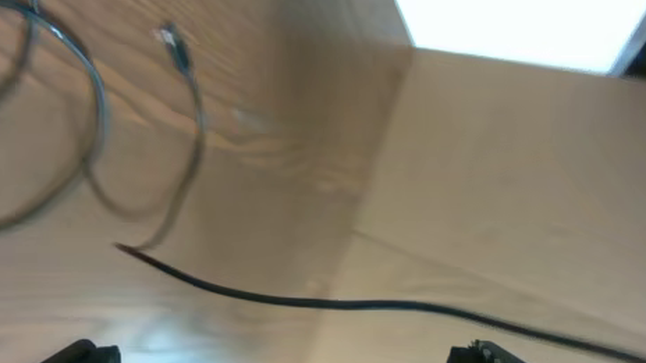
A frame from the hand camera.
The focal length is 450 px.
**Question:** how far away is the spot at x=301, y=124 from the camera in this shot
**Answer:** 62.1 centimetres

**Question:** What's the camera depth reading for the spot at x=398, y=85?
**Answer:** 96.5 centimetres

**Question:** Of the spot at x=435, y=177 and the spot at x=286, y=123, which sits deeper in the scene?
**Answer:** the spot at x=435, y=177

**Question:** Work out how far the spot at x=384, y=24 is from the camera's viewpoint.
**Answer:** 79.2 centimetres

**Question:** please estimate depth for the spot at x=614, y=170
**Answer:** 81.3 centimetres

